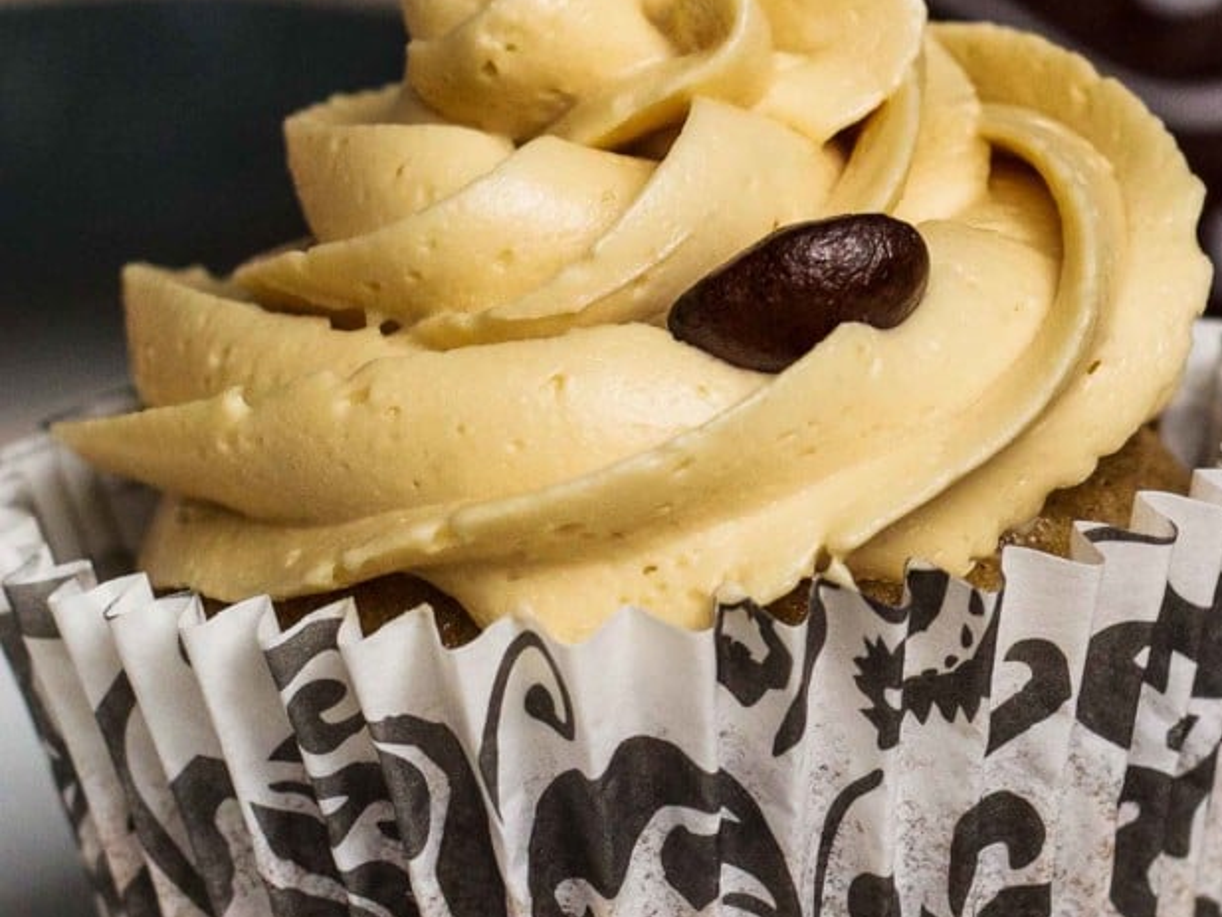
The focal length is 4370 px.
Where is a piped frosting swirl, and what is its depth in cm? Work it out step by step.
Position in the image: (605, 220)
Edge pixels: (62, 430), (1165, 145)
Span in pixels = √((1165 - 62)² + (430 - 145)²) = 1139 px
Real span ≈ 6.1 cm
Distance = focal length × real span / span in pixels = 4370 × 6.1 / 1139 = 23.4 cm
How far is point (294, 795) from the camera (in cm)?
22.9
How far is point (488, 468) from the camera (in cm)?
22.5
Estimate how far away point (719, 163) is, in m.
0.23
